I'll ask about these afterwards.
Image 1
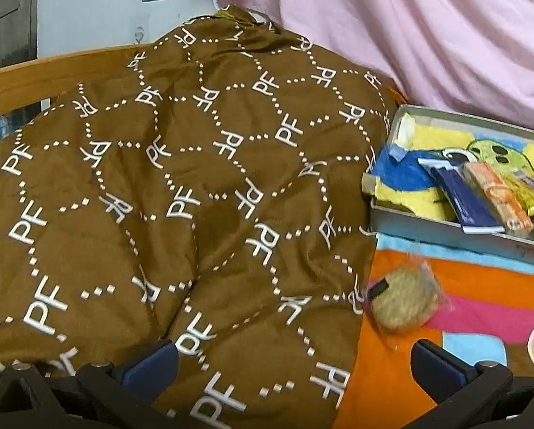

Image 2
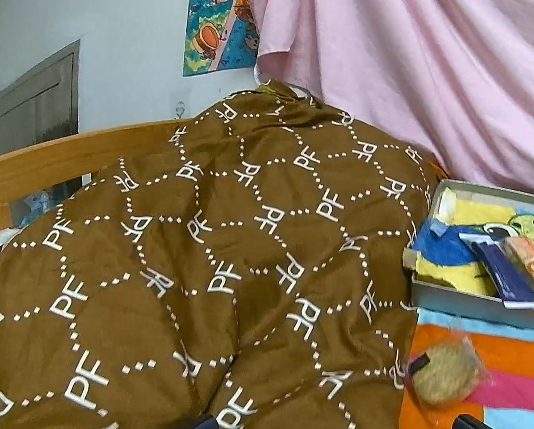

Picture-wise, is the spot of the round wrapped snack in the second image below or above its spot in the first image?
below
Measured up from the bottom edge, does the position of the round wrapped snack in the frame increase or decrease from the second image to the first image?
increase
